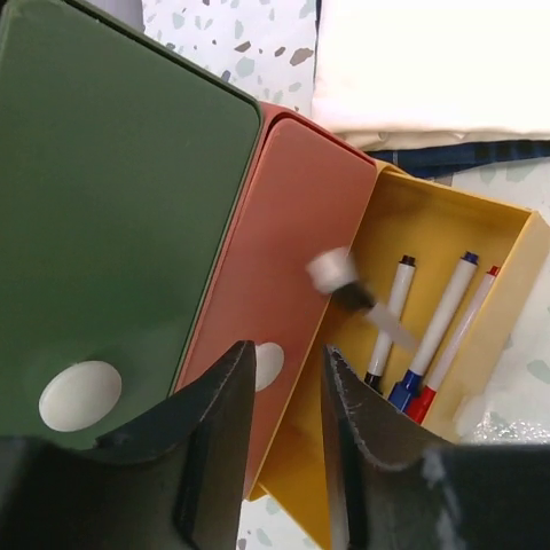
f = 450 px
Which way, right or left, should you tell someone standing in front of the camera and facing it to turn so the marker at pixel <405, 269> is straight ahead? Left.
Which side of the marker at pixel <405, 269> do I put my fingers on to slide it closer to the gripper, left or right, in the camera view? Right.
